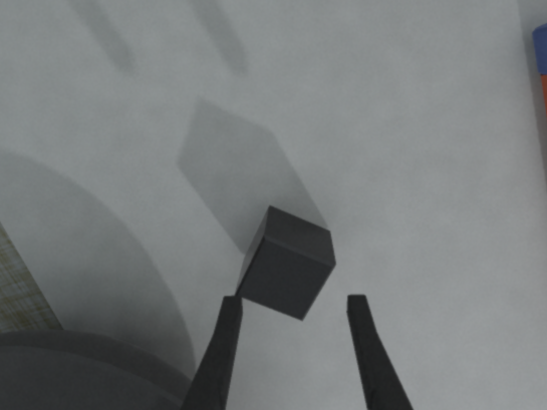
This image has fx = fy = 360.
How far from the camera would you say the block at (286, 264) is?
12.4 cm
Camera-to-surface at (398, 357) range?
17.3 cm
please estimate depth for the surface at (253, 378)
18.3 cm
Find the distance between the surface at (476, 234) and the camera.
14.5 cm
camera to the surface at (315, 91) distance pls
12.7 cm
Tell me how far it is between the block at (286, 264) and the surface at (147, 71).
8.4 cm
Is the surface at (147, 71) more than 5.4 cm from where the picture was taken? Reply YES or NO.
YES
